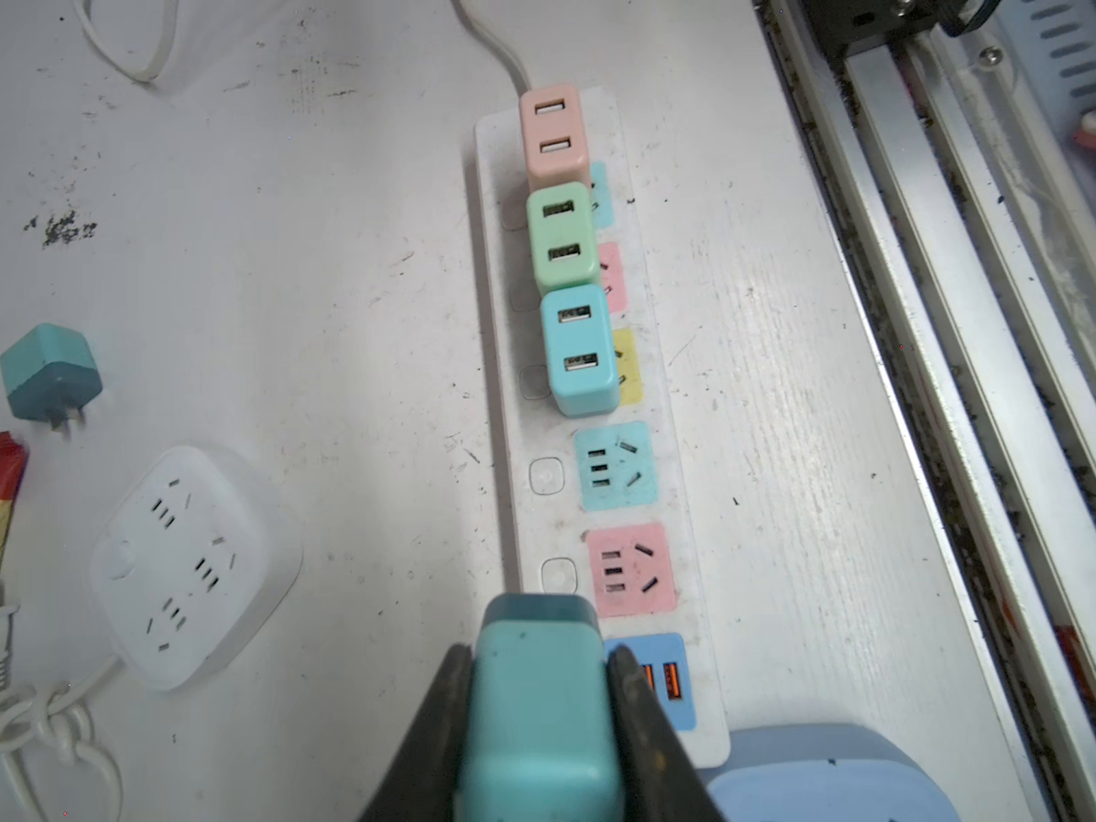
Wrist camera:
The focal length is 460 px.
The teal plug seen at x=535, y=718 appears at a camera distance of 3.0 inches.
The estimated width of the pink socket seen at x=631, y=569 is 1.3 inches.
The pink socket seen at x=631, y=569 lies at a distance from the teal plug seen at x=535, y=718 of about 5.1 inches.
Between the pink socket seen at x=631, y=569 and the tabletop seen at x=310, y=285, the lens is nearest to the pink socket.
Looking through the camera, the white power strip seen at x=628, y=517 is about 8.0 inches away.
